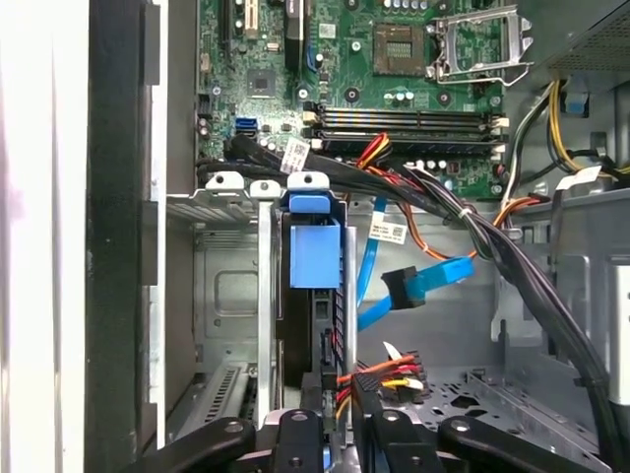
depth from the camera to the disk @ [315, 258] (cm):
16.3
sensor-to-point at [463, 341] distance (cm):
32.7
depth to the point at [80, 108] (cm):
31.0
